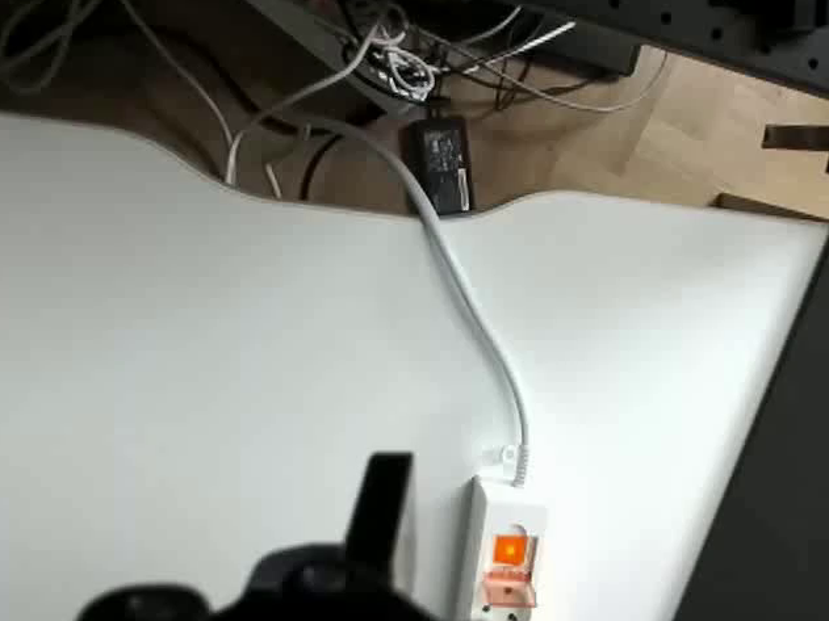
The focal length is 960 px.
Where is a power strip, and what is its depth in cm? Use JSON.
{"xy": [507, 508], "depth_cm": 63.6}
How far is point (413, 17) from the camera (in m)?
1.24
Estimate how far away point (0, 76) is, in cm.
129.8
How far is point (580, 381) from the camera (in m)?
0.65
